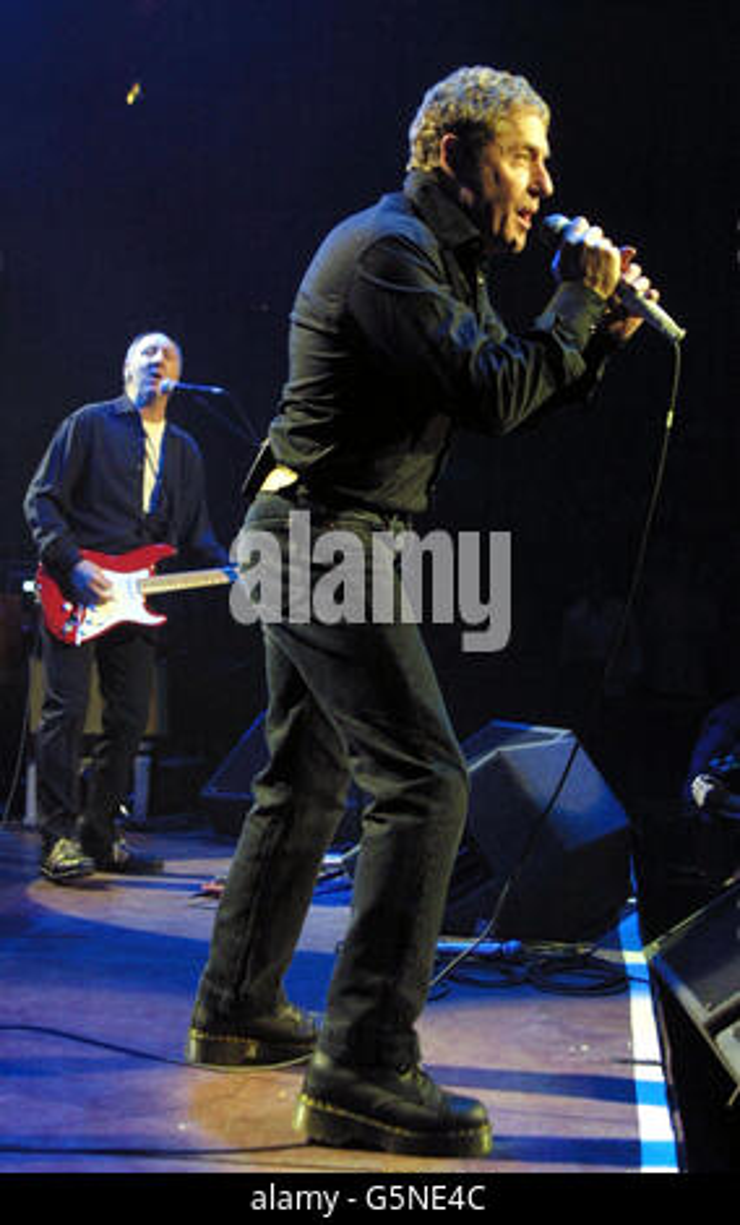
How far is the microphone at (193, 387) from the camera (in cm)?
477.7
